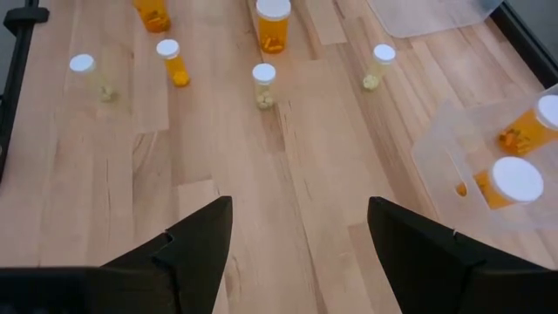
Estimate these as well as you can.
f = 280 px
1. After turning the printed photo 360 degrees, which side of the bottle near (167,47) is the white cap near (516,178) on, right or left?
right
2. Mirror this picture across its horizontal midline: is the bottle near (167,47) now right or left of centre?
left
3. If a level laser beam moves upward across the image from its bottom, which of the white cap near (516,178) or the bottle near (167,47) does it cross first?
the white cap
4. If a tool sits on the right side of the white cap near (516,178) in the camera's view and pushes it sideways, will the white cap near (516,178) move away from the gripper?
no
